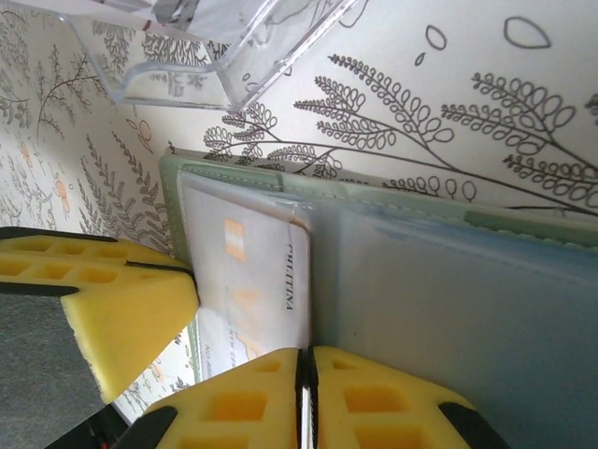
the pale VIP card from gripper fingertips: 3.2 centimeters
